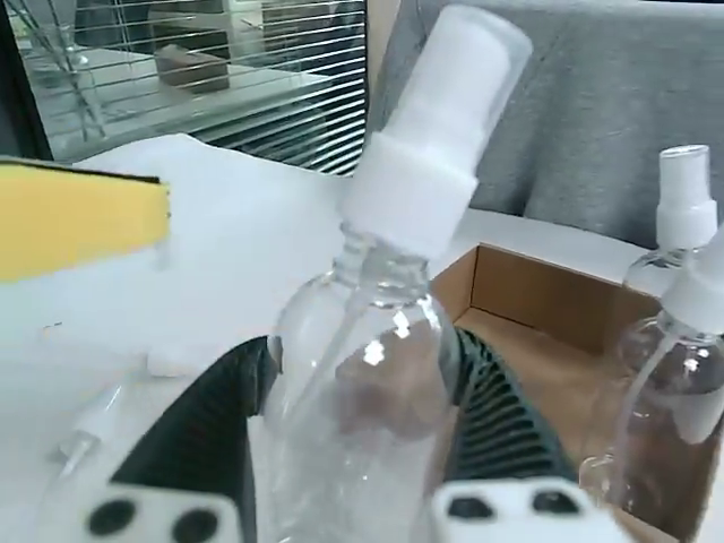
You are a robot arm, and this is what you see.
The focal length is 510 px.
What's the camera-distance offset of the surface at x=141, y=127 beyond the surface at x=605, y=69? Answer: 41.0 cm.
What's the camera-distance offset of the surface at x=705, y=130 beyond the surface at x=378, y=153? Answer: 28.0 cm.
What's the camera-distance offset of the surface at x=332, y=192 beyond the surface at x=103, y=433? Answer: 28.9 cm.
Calculate the distance from the surface at x=605, y=69 to the surface at x=332, y=192. Answer: Straight line: 28.9 cm.
Give me the depth of the surface at x=566, y=310. Answer: That's 32.9 cm.
Based on this photo, what's the distance between the surface at x=378, y=153 and the surface at x=141, y=127? Answer: Around 81.8 cm, point to point.
